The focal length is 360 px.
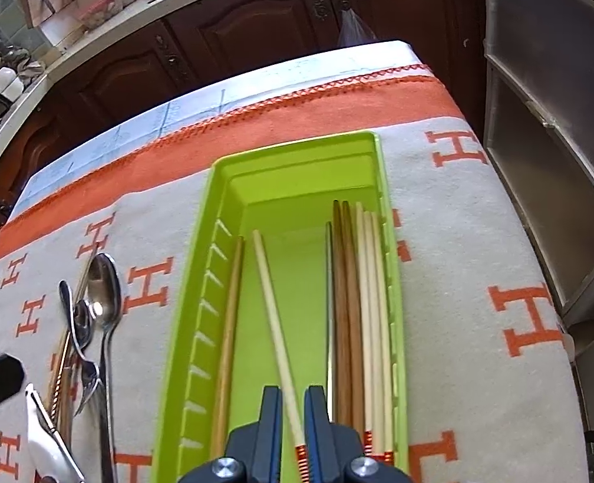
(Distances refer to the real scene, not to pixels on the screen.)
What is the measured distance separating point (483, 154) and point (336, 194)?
126 millimetres

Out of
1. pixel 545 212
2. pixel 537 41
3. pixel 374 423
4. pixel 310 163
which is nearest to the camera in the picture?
pixel 374 423

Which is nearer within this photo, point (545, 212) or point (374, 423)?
point (374, 423)

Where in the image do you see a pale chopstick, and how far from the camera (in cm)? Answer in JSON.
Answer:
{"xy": [275, 333], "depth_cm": 20.4}

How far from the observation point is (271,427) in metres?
0.09

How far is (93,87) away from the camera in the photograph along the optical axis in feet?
2.55

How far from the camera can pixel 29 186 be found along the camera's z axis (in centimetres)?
51.9

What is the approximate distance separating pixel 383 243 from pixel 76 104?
37.86 inches

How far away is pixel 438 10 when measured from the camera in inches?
27.20

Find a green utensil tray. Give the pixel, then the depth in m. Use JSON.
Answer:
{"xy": [195, 262], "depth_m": 0.207}

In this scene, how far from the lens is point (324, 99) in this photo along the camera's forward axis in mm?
347

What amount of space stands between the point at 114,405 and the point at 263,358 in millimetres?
120

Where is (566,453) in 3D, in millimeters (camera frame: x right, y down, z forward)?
(141, 101, 122)

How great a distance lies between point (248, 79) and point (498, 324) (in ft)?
1.32

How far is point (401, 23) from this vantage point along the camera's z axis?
72.7 cm

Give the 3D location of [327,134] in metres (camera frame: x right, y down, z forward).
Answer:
(0.027, -0.097, 0.313)

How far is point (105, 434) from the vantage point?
198 millimetres

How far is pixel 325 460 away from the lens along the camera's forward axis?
0.07 meters

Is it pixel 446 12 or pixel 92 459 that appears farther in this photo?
pixel 446 12
